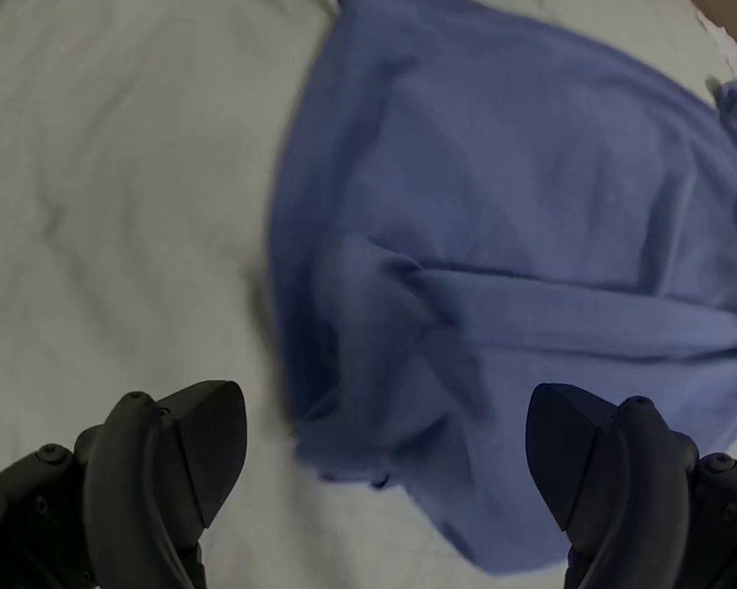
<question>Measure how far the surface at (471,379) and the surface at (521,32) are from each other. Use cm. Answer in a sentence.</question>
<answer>It's about 23.8 cm.</answer>
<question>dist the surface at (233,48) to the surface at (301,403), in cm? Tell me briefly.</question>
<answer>19.3 cm</answer>
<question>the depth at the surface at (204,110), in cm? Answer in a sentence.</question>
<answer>It's 14.8 cm away.</answer>
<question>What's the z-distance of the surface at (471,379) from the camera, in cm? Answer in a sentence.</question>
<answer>That's 13.8 cm.</answer>
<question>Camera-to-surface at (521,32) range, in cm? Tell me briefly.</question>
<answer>18.2 cm from the camera.</answer>
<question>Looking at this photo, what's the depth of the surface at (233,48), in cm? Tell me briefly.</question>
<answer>15.6 cm, roughly.</answer>
